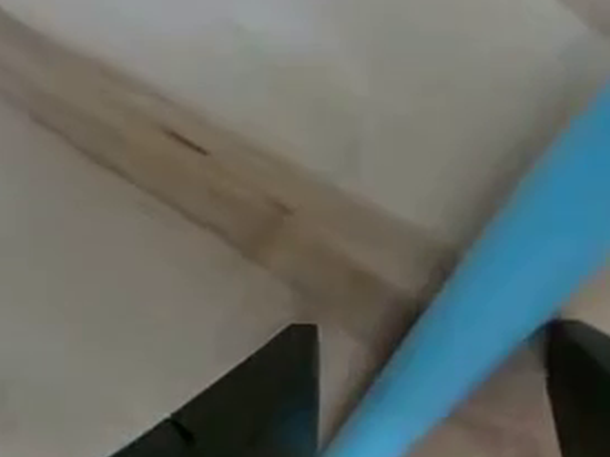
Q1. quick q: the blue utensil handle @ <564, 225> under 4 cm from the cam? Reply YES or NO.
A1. NO

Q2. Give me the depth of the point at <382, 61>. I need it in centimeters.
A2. 10 cm

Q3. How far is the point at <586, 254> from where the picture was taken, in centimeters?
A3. 9 cm

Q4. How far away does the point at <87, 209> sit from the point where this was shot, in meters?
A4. 0.11 m

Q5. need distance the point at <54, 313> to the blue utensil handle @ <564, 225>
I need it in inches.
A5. 3 in

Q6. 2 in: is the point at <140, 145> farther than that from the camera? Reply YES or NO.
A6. YES

